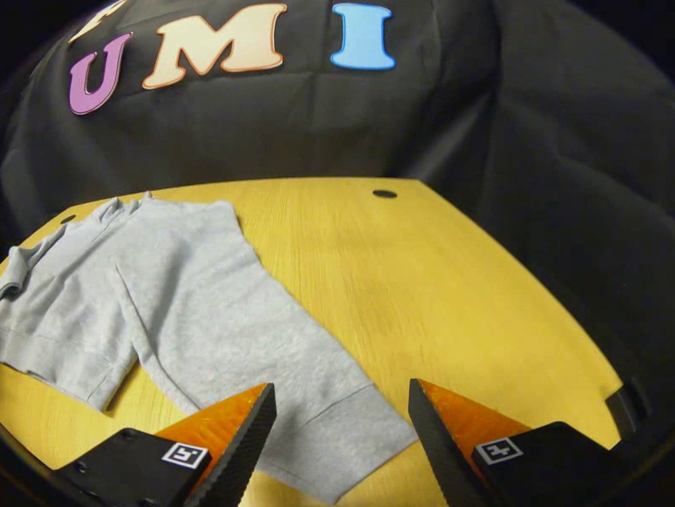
Input: depth from camera for the sweatshirt at <157, 278>
A. 426 mm
B. 260 mm
Output: B.
Input: What depth would a depth sensor at the camera report for the table at <409, 296>?
A. 286 mm
B. 204 mm
C. 401 mm
Output: A.
Input: What distance is the point at <527, 289> from the camera at?
A. 551 mm
B. 298 mm
Output: B.
Input: In this picture, how far from the camera is the point at <501, 232>?
A. 297 mm
B. 136 mm
C. 646 mm
Output: C.
Input: Check whether the distance from the camera to the point at <335, 269> exceeds 150 mm.
A. Yes
B. No
Output: A.
Input: In the actual world, the table at <409, 296> is how far from the sweatshirt at <157, 278>?
A. 291 mm
B. 448 mm
Output: A.
